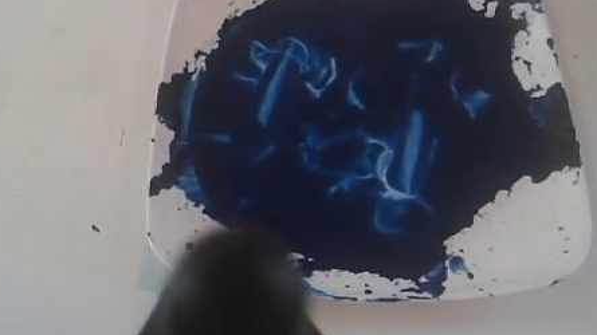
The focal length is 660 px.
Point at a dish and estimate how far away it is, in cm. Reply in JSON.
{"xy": [558, 249], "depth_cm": 34.0}
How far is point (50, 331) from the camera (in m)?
0.374
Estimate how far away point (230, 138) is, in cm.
41.5
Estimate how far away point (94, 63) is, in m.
0.470
